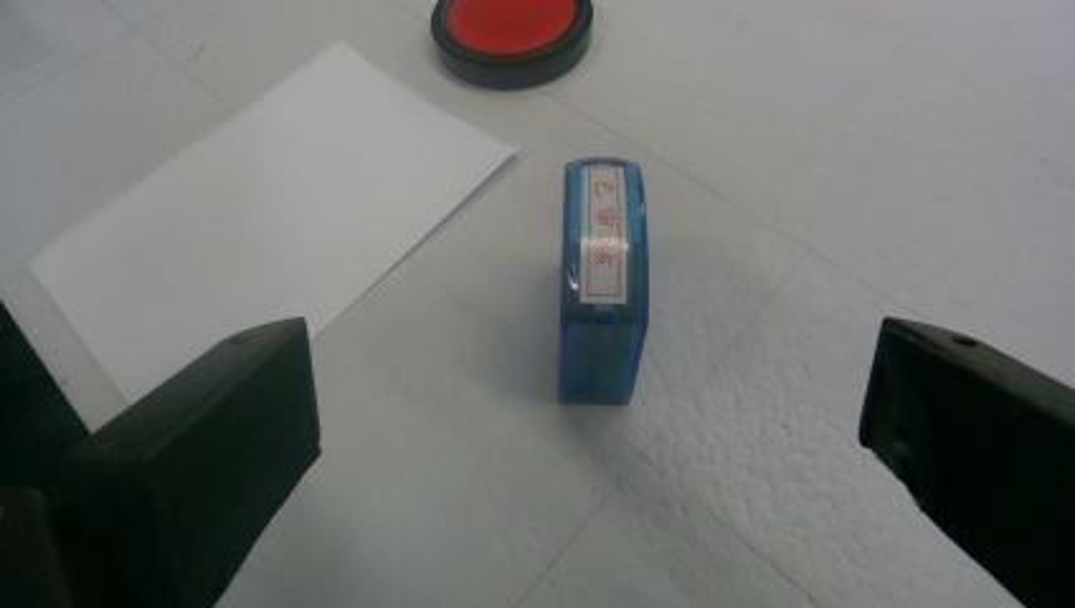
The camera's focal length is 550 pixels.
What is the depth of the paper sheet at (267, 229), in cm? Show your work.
Physical span ≈ 15.1 cm
Endpoints: (95, 350), (439, 109)
Apparent span = √((439 − 95)² + (350 − 109)²) = 420 px
Distance from the camera = focal length × physical span / apparent span = 550 × 15.1 / 420 = 19.8 cm
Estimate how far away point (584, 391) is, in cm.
15.3
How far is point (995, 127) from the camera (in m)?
0.20
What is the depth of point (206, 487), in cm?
6.5
